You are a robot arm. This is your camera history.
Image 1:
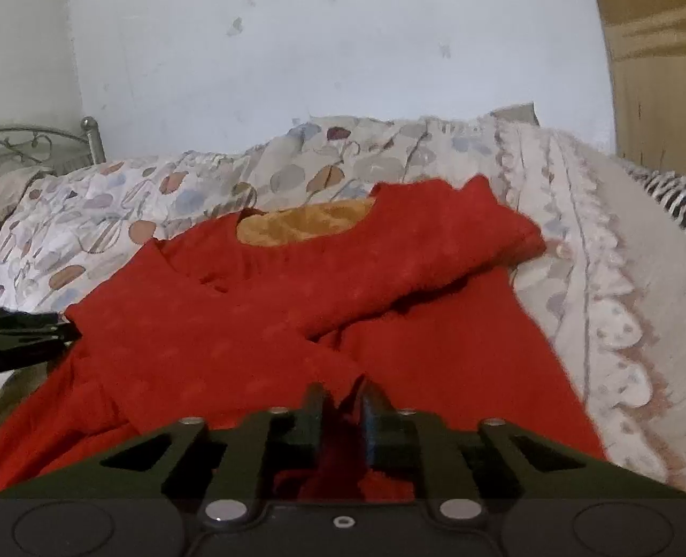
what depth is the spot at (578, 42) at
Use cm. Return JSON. {"estimate_cm": 107.2}
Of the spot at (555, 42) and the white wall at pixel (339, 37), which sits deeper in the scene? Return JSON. {"estimate": "white wall at pixel (339, 37)"}
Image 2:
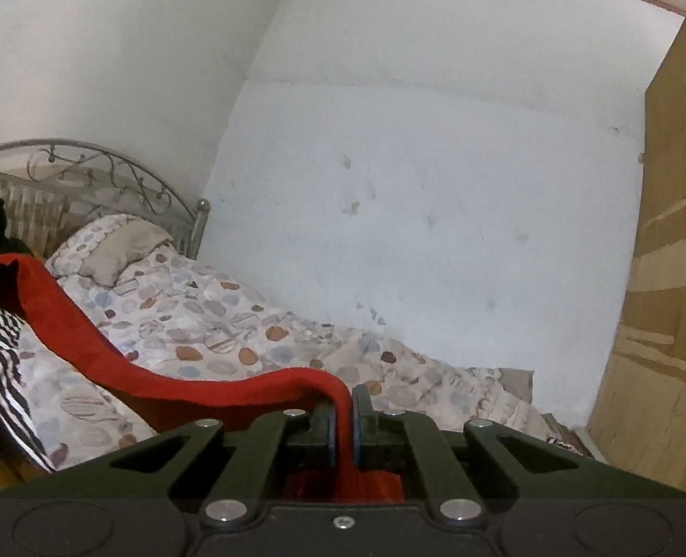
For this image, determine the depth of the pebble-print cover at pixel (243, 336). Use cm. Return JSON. {"estimate_cm": 104.5}
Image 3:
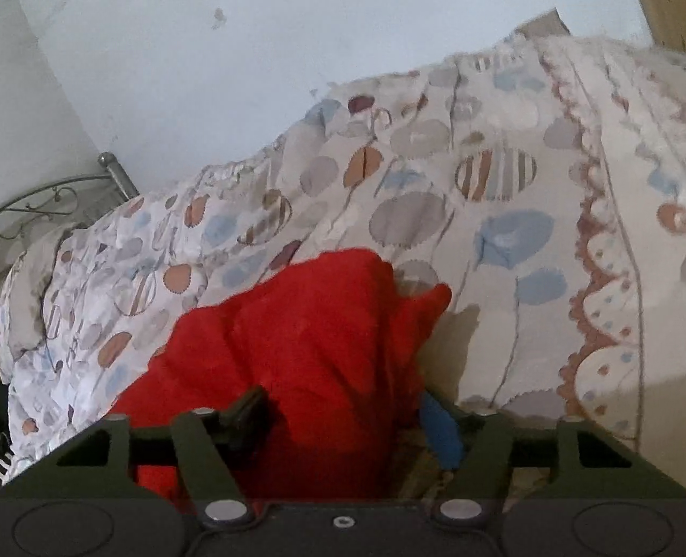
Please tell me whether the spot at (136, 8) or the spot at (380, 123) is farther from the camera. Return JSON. {"estimate": "spot at (136, 8)"}
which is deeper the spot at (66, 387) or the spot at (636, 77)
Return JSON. {"estimate": "spot at (66, 387)"}
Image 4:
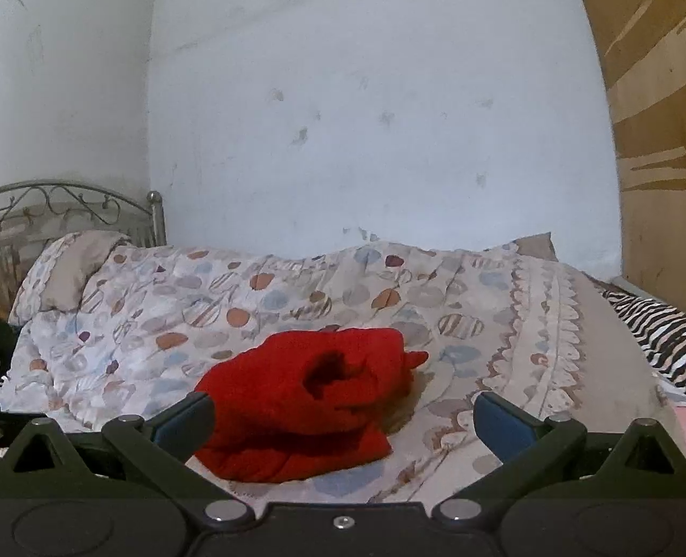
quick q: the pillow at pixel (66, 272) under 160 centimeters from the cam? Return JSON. {"estimate": true}
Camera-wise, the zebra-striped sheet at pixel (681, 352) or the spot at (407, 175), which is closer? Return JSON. {"estimate": "zebra-striped sheet at pixel (681, 352)"}
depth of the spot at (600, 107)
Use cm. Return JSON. {"estimate_cm": 133.1}
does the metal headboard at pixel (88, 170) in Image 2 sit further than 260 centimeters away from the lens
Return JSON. {"estimate": false}
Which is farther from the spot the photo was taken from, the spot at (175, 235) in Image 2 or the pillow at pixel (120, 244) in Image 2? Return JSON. {"estimate": "spot at (175, 235) in Image 2"}
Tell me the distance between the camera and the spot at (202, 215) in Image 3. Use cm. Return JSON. {"estimate_cm": 59.6}
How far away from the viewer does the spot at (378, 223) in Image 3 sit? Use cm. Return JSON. {"estimate_cm": 36.3}
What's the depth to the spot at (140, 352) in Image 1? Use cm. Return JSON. {"estimate_cm": 22.9}
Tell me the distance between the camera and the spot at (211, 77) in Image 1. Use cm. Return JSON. {"estimate_cm": 148.8}
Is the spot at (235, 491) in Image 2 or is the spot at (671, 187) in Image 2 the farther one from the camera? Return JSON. {"estimate": "spot at (671, 187) in Image 2"}
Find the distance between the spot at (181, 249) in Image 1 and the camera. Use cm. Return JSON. {"estimate_cm": 45.7}
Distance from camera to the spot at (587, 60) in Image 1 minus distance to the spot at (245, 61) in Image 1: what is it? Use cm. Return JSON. {"estimate_cm": -34.1}
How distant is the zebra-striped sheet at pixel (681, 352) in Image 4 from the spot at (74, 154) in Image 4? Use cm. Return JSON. {"estimate_cm": 230.4}
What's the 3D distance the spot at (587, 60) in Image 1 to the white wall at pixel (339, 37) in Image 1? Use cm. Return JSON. {"estimate_cm": 92.5}
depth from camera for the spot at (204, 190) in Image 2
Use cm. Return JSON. {"estimate_cm": 235.9}
